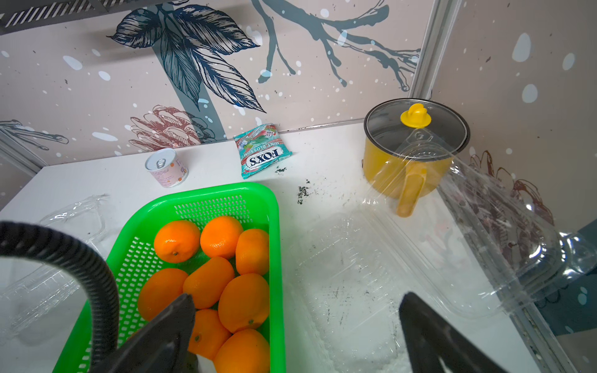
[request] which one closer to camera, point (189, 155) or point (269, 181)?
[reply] Point (269, 181)
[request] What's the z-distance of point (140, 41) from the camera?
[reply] 19.1 inches
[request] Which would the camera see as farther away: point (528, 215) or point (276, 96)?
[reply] Point (276, 96)
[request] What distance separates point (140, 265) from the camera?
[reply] 13.9 inches
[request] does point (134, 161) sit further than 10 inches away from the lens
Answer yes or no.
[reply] Yes
